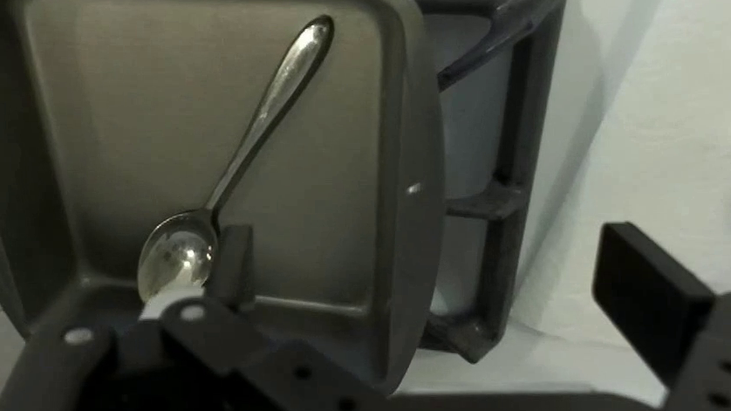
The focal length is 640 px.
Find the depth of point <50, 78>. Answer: Roughly 311 millimeters from the viewpoint.
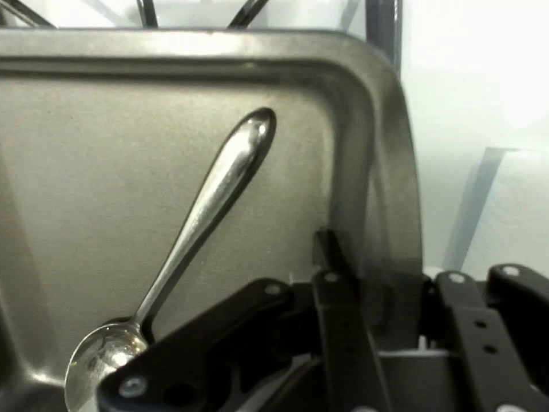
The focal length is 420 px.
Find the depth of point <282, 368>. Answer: Roughly 122 millimeters from the viewpoint.
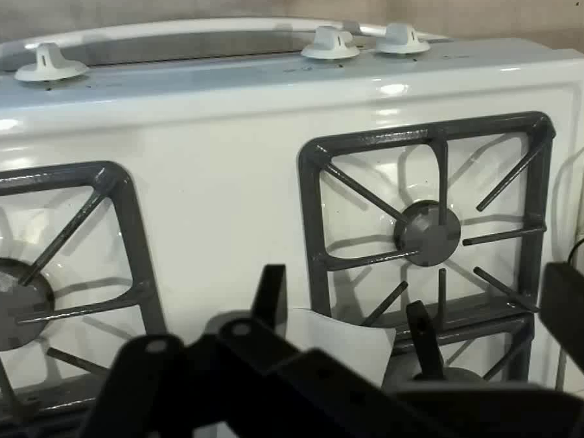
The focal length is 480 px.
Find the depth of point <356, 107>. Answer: Roughly 427 millimeters from the viewpoint.
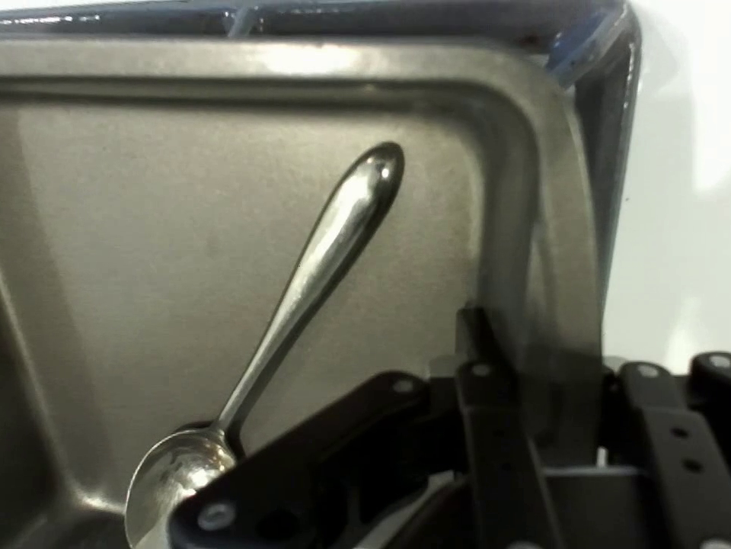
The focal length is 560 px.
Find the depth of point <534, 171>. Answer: Roughly 110 millimeters from the viewpoint.
